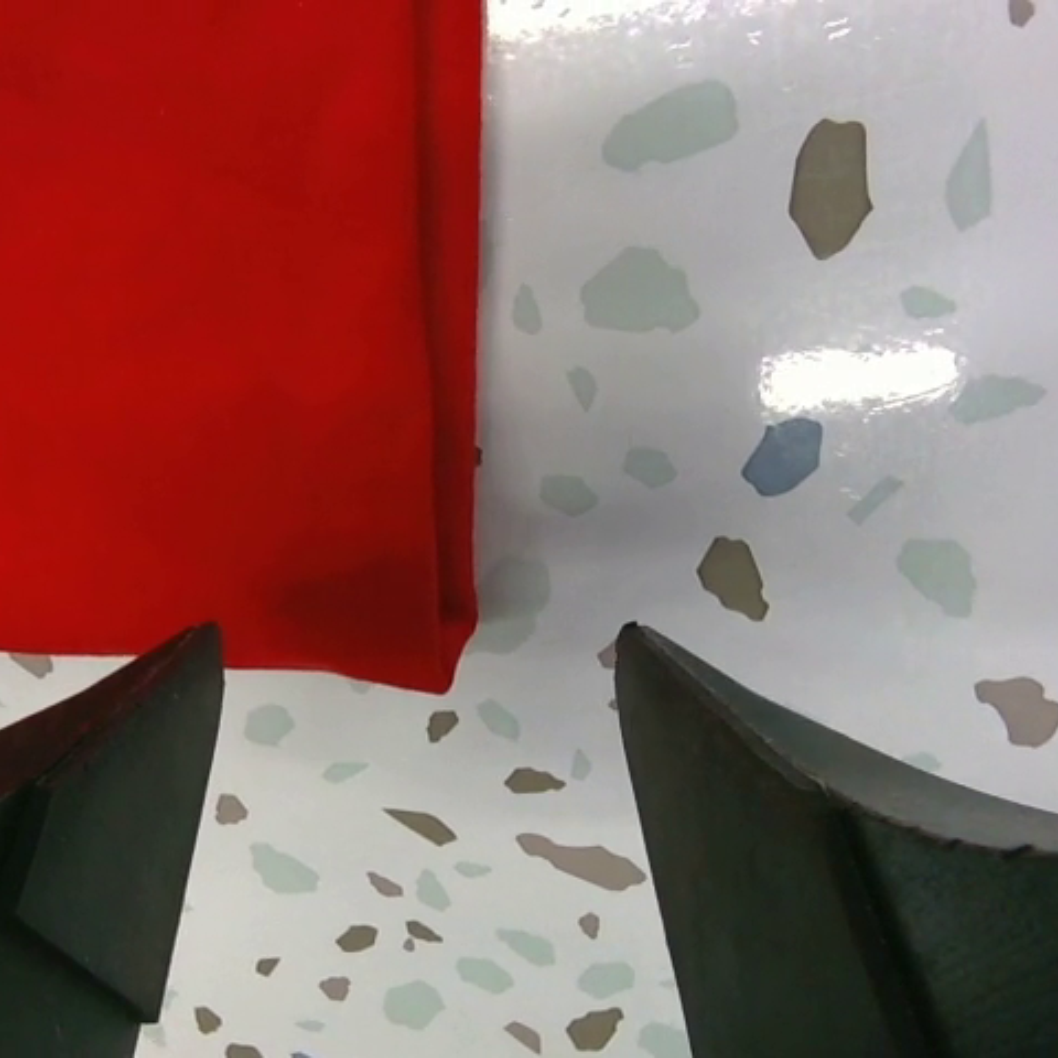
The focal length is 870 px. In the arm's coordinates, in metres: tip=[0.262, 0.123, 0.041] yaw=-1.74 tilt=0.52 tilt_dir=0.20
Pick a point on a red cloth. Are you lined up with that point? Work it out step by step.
Red cloth: pixel (91, 292)
Going straight down, the gripper lands at: (443, 587)
Offset right in the picture ≈ -0.065 m
Offset up in the picture ≈ 0.056 m
Picture right, in the arm's axes = (cos(yaw), sin(yaw)) = (cos(-1.74), sin(-1.74)) = (-0.168, -0.986)
Picture up, in the arm's axes = (-sin(yaw), cos(yaw)) = (0.986, -0.168)
Move = offset right × picture right + offset up × picture up = -0.065 × (-0.168, -0.986) + 0.056 × (0.986, -0.168) = (0.066, 0.055) m
Target = tip + move = (0.262, 0.123) + (0.066, 0.055) = (0.328, 0.178) m
Distance to move = √(0.066² + 0.055²) = 0.086 m
Lined up (within 0.02 m)? 0.086 ≥ 0.02, so no
